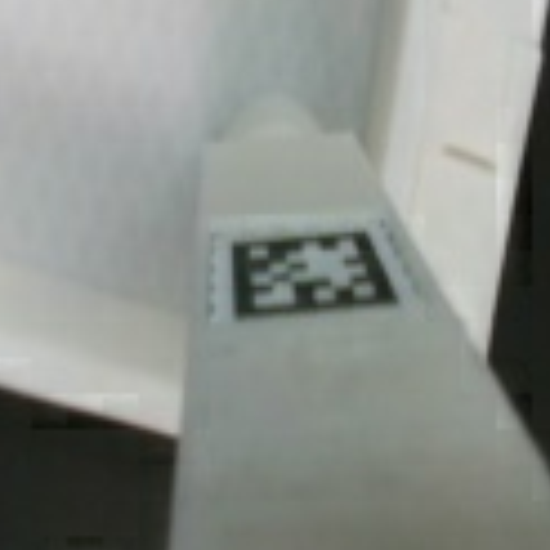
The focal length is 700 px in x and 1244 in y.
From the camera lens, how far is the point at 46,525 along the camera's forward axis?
186 mm

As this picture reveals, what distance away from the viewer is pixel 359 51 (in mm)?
167

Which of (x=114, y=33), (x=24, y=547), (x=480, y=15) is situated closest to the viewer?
(x=480, y=15)

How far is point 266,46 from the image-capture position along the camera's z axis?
166 mm

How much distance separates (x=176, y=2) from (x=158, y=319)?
0.139ft

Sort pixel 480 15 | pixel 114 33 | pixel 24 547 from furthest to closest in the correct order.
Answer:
pixel 24 547 > pixel 114 33 > pixel 480 15

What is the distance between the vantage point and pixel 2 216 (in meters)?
0.170

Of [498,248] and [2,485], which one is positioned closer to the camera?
[498,248]

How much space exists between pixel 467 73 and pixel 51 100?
0.095 metres

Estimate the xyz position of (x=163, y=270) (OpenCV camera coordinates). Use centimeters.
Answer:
(-2.7, -0.1, 17.4)

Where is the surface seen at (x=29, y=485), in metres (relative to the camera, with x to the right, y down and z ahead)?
(-0.063, 0.030, 0.184)

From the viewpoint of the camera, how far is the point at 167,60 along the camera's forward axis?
6.53 inches

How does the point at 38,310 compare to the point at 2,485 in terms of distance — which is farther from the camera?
the point at 2,485

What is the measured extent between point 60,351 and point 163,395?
2.2cm

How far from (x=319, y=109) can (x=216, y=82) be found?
0.025 m

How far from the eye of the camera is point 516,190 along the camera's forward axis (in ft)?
0.575

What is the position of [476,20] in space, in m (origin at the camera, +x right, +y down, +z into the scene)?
(0.041, -0.029, 0.142)

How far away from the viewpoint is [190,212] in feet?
0.563

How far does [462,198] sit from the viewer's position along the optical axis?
147 millimetres

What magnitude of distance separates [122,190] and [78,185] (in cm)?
1.1

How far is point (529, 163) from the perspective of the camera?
0.174 metres

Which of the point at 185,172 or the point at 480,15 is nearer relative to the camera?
the point at 480,15
